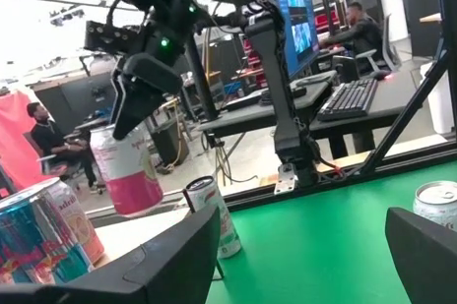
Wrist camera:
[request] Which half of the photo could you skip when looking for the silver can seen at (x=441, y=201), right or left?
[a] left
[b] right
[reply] a
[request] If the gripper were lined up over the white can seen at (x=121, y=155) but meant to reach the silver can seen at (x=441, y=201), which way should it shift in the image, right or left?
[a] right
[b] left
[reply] a
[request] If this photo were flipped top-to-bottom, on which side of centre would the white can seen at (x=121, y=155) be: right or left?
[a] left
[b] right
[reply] a
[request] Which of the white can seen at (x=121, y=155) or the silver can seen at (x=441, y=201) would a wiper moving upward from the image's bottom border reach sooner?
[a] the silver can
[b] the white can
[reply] a
